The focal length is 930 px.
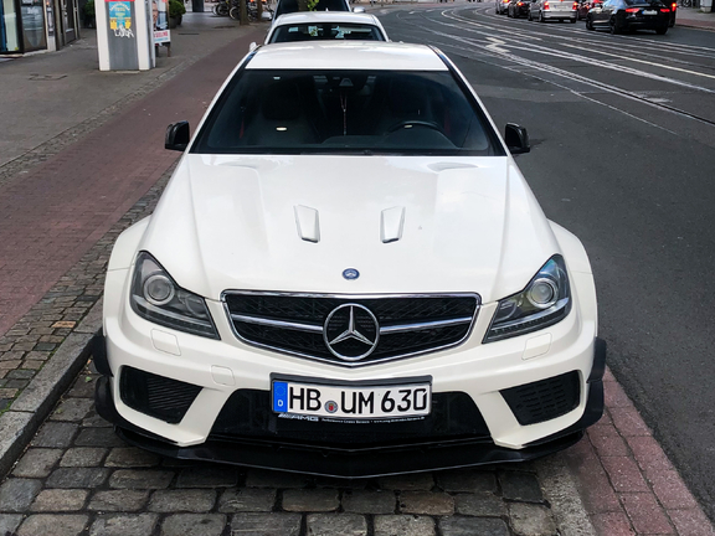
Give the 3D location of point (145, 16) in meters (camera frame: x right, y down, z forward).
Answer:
(-4.33, -5.14, 18.89)

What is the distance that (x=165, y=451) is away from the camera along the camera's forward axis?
11.2 ft

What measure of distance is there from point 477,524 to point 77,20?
27.4 m

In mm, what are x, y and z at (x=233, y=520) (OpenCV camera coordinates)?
(-444, 909, 3329)

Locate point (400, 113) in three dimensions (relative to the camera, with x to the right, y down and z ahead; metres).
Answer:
(0.23, -0.84, 5.05)

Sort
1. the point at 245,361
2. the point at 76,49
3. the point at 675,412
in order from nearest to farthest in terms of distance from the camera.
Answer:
the point at 245,361 → the point at 675,412 → the point at 76,49

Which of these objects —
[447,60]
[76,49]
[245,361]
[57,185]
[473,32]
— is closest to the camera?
[245,361]

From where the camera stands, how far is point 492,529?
3.29 metres

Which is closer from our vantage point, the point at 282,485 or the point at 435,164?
the point at 282,485

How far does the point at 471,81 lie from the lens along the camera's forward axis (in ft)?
59.4

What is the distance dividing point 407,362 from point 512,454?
1.76 feet

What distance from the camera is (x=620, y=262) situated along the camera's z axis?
6504 mm

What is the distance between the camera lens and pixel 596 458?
381cm

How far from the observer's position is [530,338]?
131 inches

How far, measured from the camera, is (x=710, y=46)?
2747 centimetres

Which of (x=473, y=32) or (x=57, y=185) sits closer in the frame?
(x=57, y=185)

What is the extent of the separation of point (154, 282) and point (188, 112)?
34.4 feet

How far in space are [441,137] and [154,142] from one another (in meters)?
7.13

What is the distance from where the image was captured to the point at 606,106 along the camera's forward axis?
14.4 m

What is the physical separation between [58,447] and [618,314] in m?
3.28

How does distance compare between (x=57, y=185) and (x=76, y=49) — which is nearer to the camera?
(x=57, y=185)

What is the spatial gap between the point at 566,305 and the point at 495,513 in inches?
31.8

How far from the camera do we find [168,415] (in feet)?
11.0
